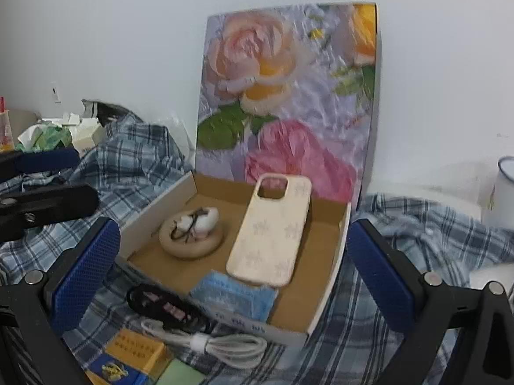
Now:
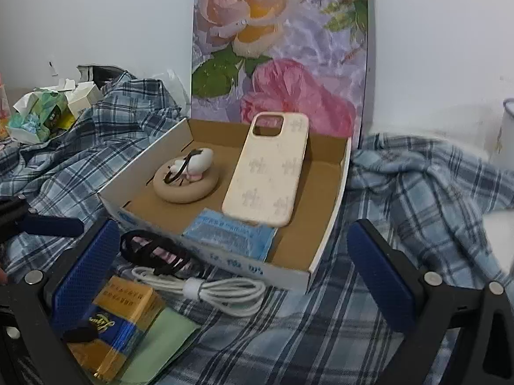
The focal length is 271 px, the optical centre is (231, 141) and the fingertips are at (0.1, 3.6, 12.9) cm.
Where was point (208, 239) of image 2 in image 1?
[214, 298]
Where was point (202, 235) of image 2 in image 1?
[208, 294]
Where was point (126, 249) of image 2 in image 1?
[134, 301]
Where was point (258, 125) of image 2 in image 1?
[262, 187]
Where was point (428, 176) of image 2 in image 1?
[421, 243]
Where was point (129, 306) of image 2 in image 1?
[142, 358]
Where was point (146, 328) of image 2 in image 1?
[157, 378]
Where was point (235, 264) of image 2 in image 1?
[239, 323]
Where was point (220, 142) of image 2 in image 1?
[223, 198]
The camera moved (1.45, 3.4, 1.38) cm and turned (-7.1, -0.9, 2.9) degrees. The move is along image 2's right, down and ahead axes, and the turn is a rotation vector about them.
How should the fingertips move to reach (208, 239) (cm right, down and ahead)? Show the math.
In image 1: (214, 298)
Lens distortion: significant, but it mostly cancels in the depth
Corrected for the turn = (214, 298) rotated by (7.1, 0.9, -2.9) degrees = (226, 256)
Shift in x = 226 − 208 = 18 px
Pixels from centre = 226 − 231 = -5 px
Depth = (focal length × move right − pixels from centre × move ahead) ÷ shift = (271 × 1.45 − (-5) × 1.38) ÷ 18 = (392.95 − (-6.9)) ÷ 18 = 399.85 ÷ 18 = 22.2 cm
Right of the camera ≈ -2.0 cm
Down from the camera ≈ 8.4 cm
Offset = (right, down, depth) − fingertips = (-2.0, 8.4, 22.2) − (0.1, 3.6, 12.9) = (-2.1, 4.8, 9.3) cm
Would the fingertips close on that exact spot? no
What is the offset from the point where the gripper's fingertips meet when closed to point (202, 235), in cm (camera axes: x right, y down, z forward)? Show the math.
In image 1: (208, 294)
Lens distortion: too large to triangulate
Estimated depth ≈ 22.5 cm
Right of the camera ≈ -2.6 cm
Down from the camera ≈ 8.1 cm
Offset = (right, down, depth) − fingertips = (-2.6, 8.1, 22.5) − (0.1, 3.6, 12.9) = (-2.7, 4.5, 9.6) cm
Would the fingertips close on that exact spot? no
